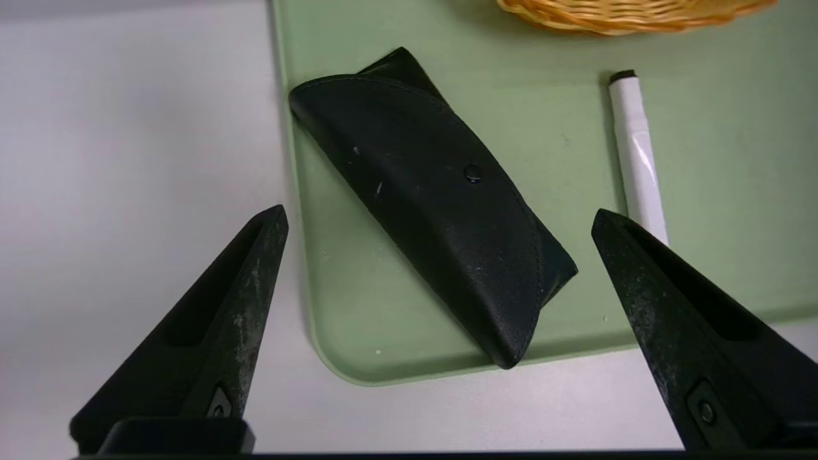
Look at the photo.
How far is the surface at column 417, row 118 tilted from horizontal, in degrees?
13
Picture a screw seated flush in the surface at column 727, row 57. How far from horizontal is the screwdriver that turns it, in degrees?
90
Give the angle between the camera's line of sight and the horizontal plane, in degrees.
86
